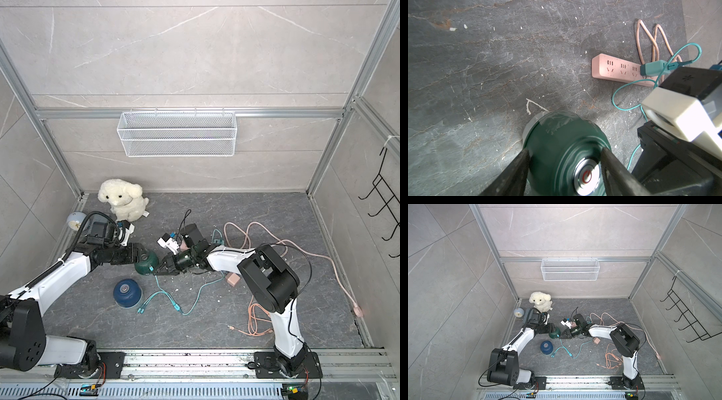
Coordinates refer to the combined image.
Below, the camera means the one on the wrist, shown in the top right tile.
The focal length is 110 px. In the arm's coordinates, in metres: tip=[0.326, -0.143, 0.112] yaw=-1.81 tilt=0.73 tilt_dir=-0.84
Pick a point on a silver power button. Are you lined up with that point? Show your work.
Silver power button: pixel (586, 176)
Going straight down, the gripper lands at: (564, 155)
Offset right in the image ≈ 0.012 m
Offset up in the image ≈ -0.011 m
Image right, in the arm's axes = (cos(yaw), sin(yaw)) = (cos(-1.81), sin(-1.81)) = (-0.237, -0.972)
Image up, in the arm's axes = (-sin(yaw), cos(yaw)) = (0.972, -0.237)
Move = offset right × image right + offset up × image up = 0.012 × (-0.237, -0.972) + (-0.011) × (0.972, -0.237) = (-0.014, -0.009) m
Goal = tip + move = (0.326, -0.143) + (-0.014, -0.009) = (0.312, -0.152) m
Distance to move = √((-0.014)² + (-0.009)²) = 0.017 m
Lined up (within 0.02 m)? 0.017 < 0.02, so yes
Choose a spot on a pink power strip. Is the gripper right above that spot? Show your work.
Pink power strip: pixel (617, 68)
Going straight down, the gripper lands at: (564, 155)
Offset right in the image ≈ 0.161 m
Offset up in the image ≈ 0.119 m
Image right, in the arm's axes = (cos(yaw), sin(yaw)) = (cos(-1.81), sin(-1.81)) = (-0.237, -0.972)
Image up, in the arm's axes = (-sin(yaw), cos(yaw)) = (0.972, -0.237)
Move = offset right × image right + offset up × image up = 0.161 × (-0.237, -0.972) + 0.119 × (0.972, -0.237) = (0.078, -0.185) m
Goal = tip + move = (0.326, -0.143) + (0.078, -0.185) = (0.404, -0.328) m
Distance to move = √(0.078² + (-0.185)²) = 0.201 m
Lined up (within 0.02 m)? 0.201 ≥ 0.02, so no
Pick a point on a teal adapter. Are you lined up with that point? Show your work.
Teal adapter: pixel (652, 68)
Going straight down, the gripper lands at: (564, 155)
Offset right in the image ≈ 0.248 m
Offset up in the image ≈ 0.122 m
Image right, in the arm's axes = (cos(yaw), sin(yaw)) = (cos(-1.81), sin(-1.81)) = (-0.237, -0.972)
Image up, in the arm's axes = (-sin(yaw), cos(yaw)) = (0.972, -0.237)
Move = offset right × image right + offset up × image up = 0.248 × (-0.237, -0.972) + 0.122 × (0.972, -0.237) = (0.060, -0.270) m
Goal = tip + move = (0.326, -0.143) + (0.060, -0.270) = (0.386, -0.413) m
Distance to move = √(0.060² + (-0.270)²) = 0.277 m
Lined up (within 0.02 m)? 0.277 ≥ 0.02, so no
